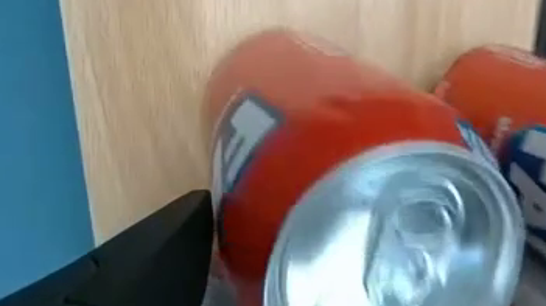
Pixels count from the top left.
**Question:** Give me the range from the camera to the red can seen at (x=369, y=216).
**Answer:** approximately 4.1in

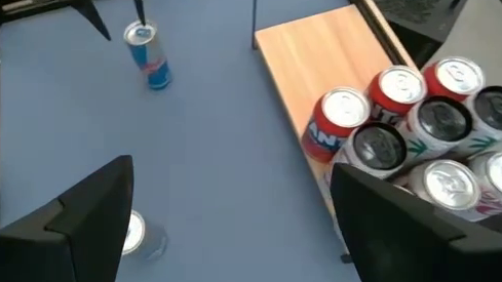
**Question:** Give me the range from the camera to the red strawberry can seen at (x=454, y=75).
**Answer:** approximately 15.0in

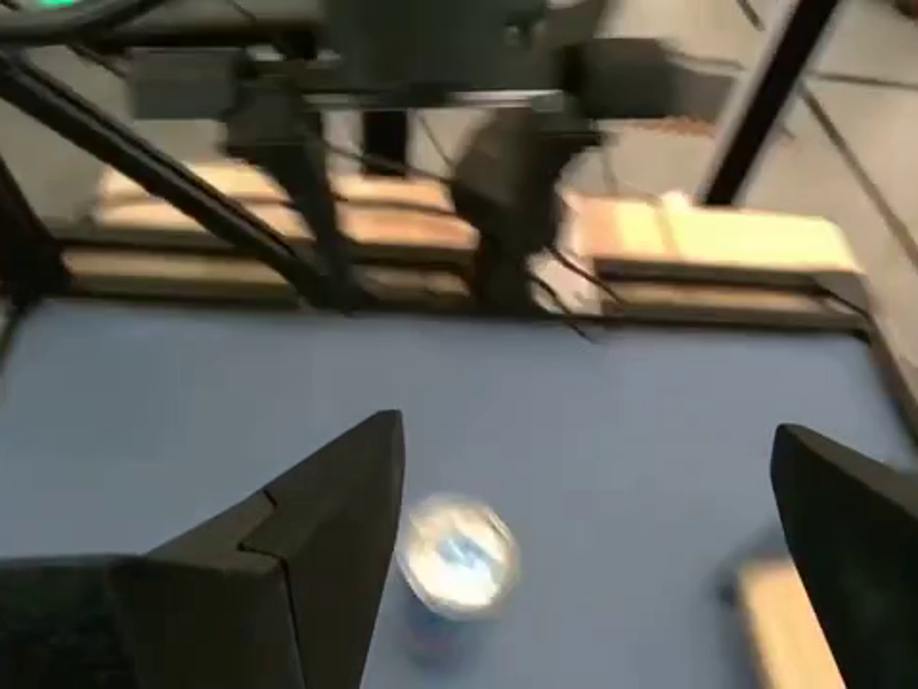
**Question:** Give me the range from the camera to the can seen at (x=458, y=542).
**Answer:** approximately 11.9in

